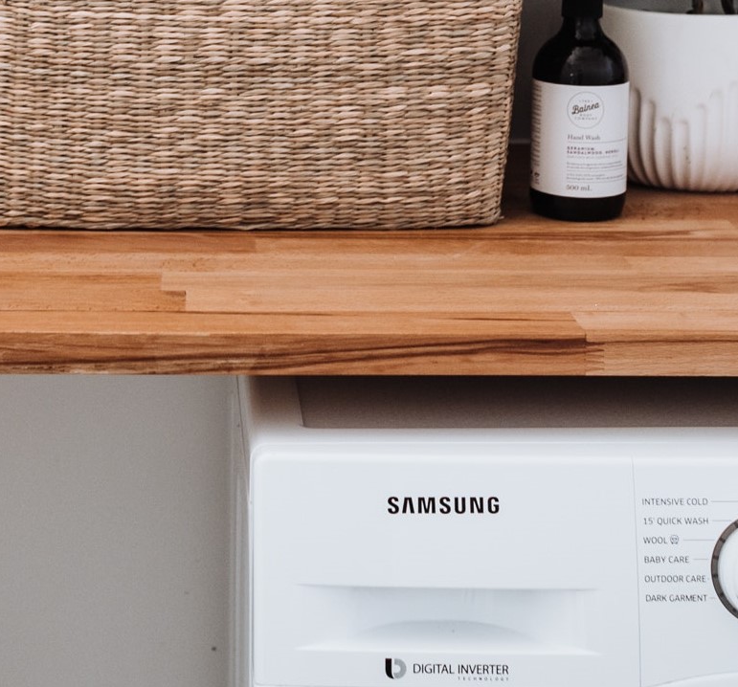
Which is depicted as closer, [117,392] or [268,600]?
[268,600]

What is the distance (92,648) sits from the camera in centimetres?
156

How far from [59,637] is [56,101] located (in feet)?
1.94

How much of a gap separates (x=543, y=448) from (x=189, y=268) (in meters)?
0.31

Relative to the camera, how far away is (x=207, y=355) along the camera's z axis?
948mm

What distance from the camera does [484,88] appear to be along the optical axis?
124 cm

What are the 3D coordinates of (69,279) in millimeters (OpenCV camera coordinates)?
(-200, -43, 1076)

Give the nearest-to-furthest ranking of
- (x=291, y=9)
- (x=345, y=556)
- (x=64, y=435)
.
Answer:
(x=345, y=556) → (x=291, y=9) → (x=64, y=435)

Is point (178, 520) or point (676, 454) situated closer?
point (676, 454)

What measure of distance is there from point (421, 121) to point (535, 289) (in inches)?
8.5

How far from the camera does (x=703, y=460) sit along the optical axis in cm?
95

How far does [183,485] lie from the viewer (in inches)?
60.9

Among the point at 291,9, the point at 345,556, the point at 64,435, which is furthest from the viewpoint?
the point at 64,435

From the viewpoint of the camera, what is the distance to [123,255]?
1152mm

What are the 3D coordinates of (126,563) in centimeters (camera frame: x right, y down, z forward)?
(-23, 21, 156)

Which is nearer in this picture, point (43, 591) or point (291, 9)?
point (291, 9)

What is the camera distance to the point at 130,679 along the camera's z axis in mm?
1572

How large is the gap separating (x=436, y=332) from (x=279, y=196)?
1.00ft

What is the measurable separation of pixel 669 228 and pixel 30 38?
50 cm

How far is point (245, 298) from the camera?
1040 millimetres

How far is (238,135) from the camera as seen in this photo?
1219 millimetres

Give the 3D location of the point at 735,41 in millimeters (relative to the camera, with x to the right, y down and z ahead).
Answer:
(296, -244, 1361)

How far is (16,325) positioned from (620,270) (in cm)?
42
